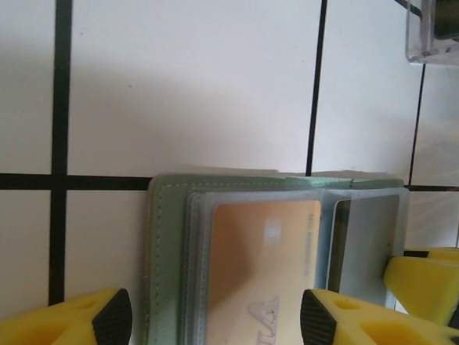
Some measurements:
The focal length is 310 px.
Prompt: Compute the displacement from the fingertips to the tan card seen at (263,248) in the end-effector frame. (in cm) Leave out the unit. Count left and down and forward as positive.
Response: -1.7, -0.5, +2.0

